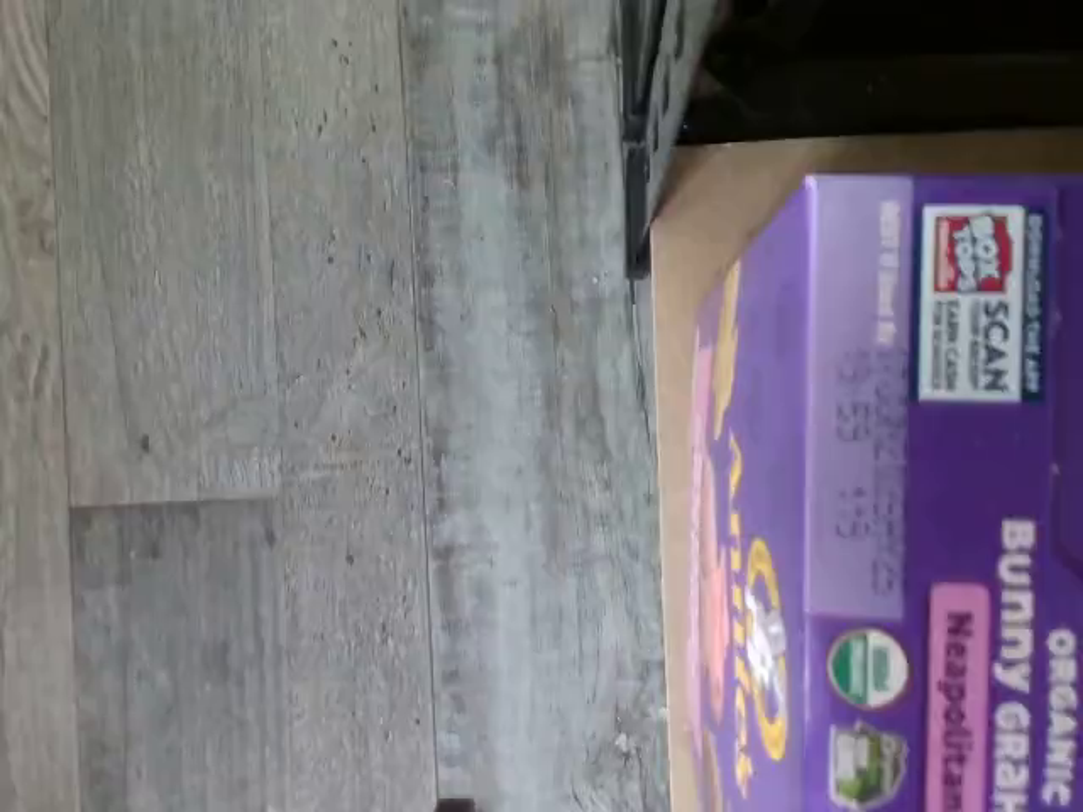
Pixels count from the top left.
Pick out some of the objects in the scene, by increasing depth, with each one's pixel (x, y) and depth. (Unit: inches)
1. purple cracker box: [885, 604]; 5.1 in
2. black plastic crate: [698, 71]; 7.3 in
3. brown cardboard box: [718, 197]; 13.0 in

